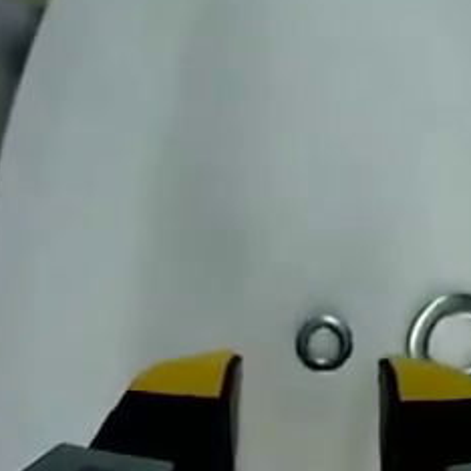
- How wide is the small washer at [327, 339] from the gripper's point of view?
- I'd estimate 2.0 centimeters.
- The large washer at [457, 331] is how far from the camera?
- 13.3 centimeters or so.
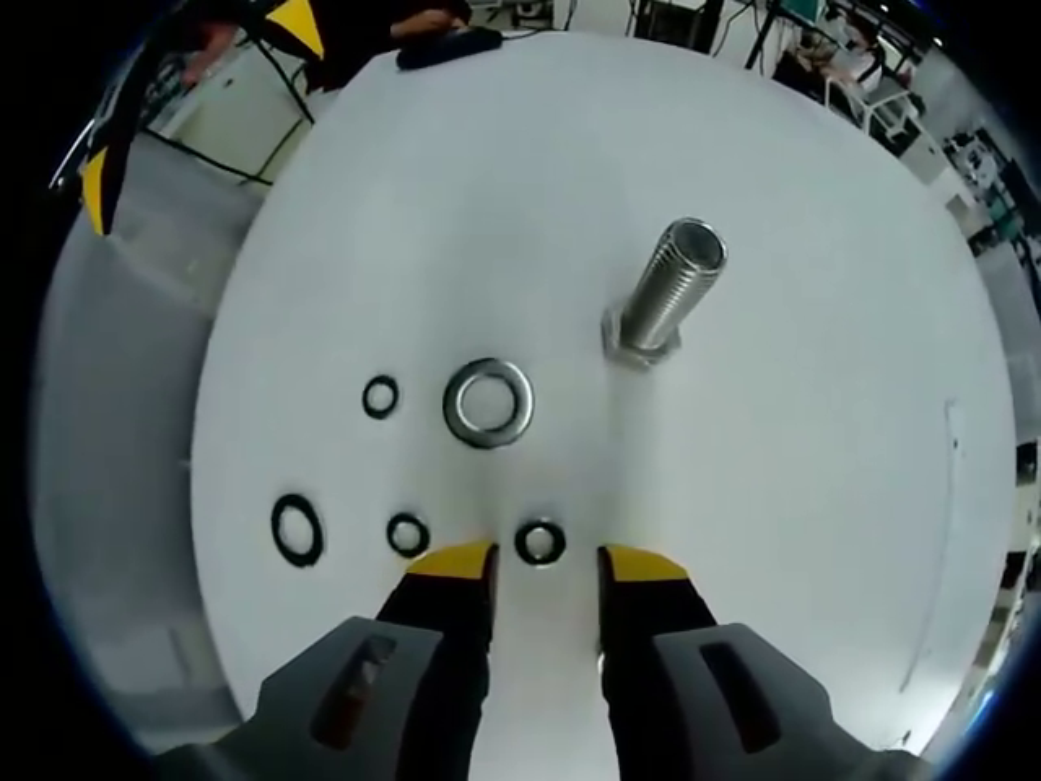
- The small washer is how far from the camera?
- 12.5 centimeters or so.
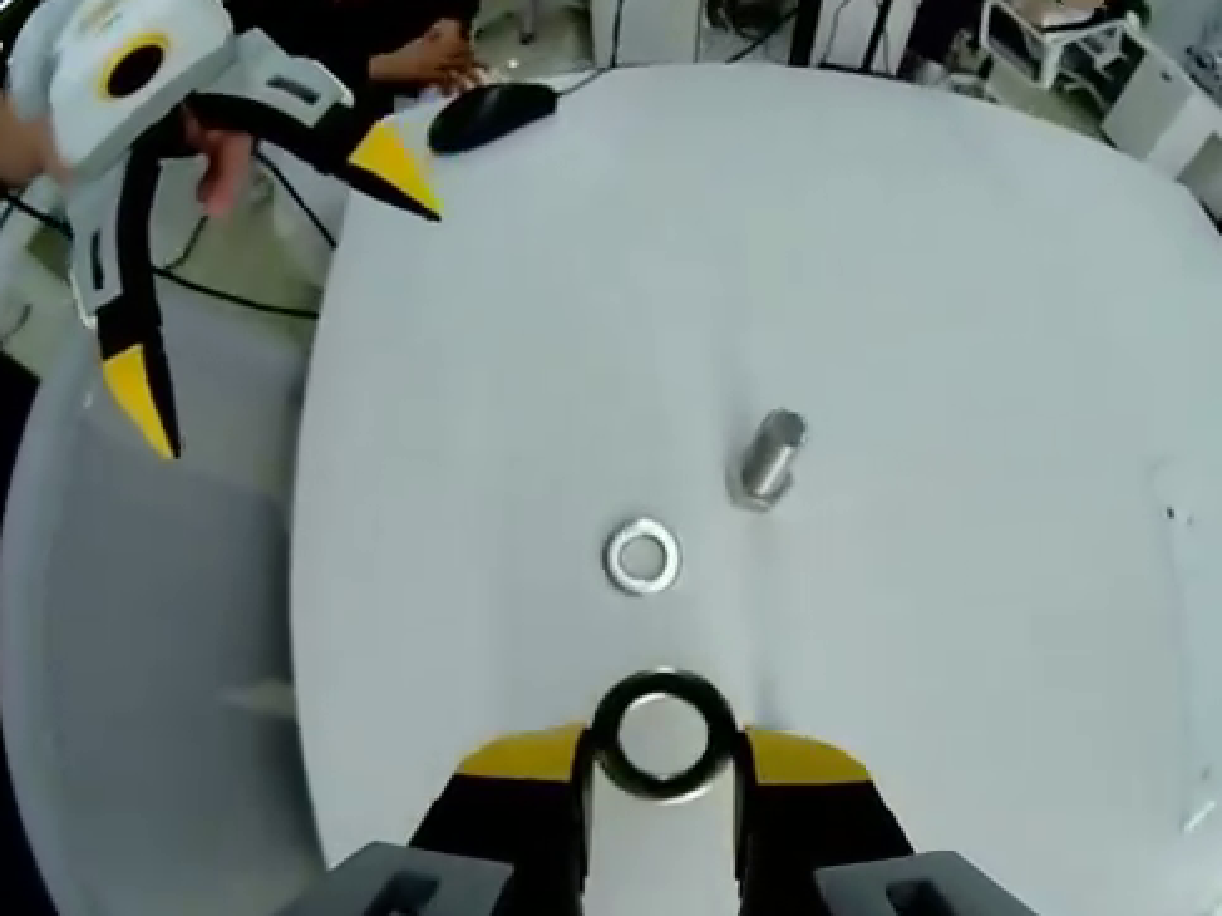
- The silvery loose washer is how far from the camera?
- 25.0 centimeters or so.
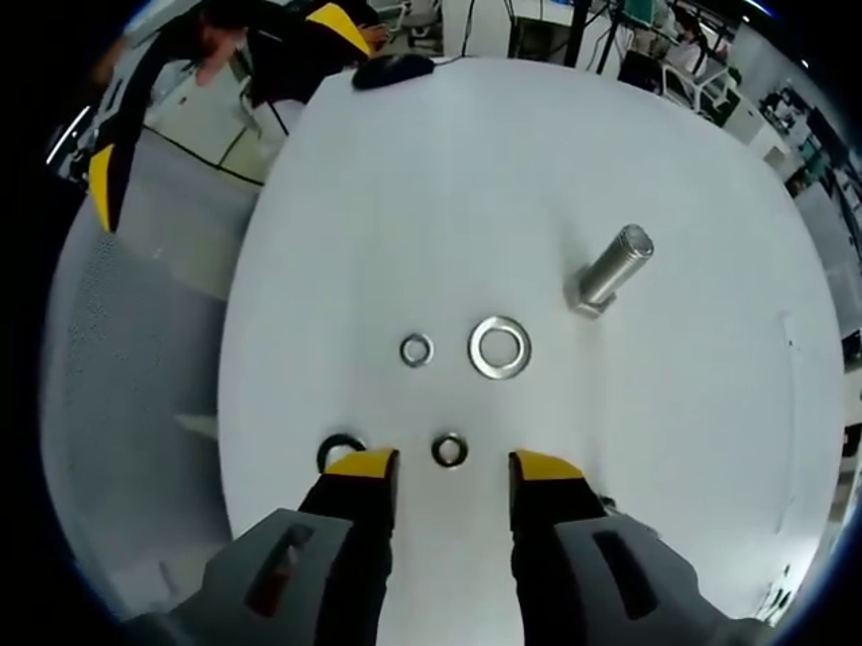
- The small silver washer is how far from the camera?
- 14.3 centimeters or so.
